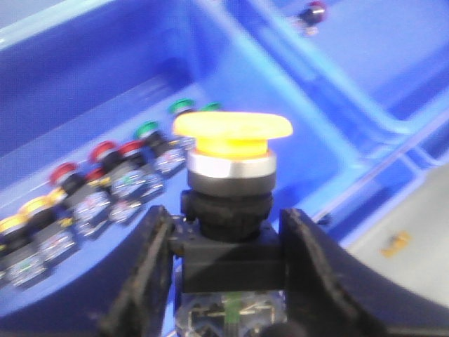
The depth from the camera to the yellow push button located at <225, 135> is 10 centimetres.
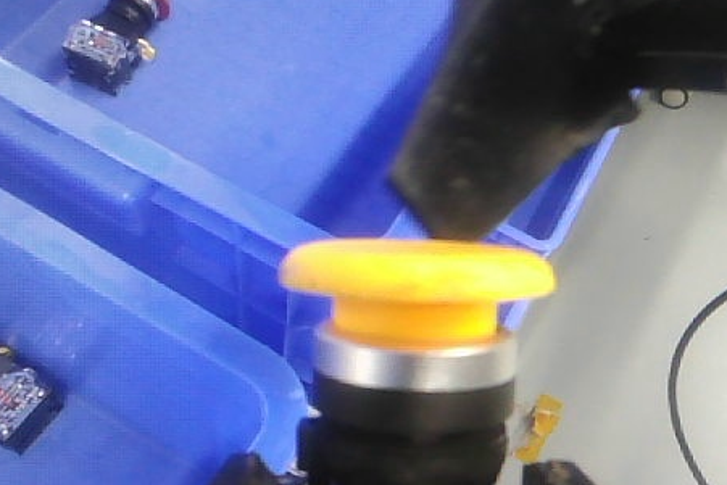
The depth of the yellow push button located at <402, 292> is 9 centimetres.
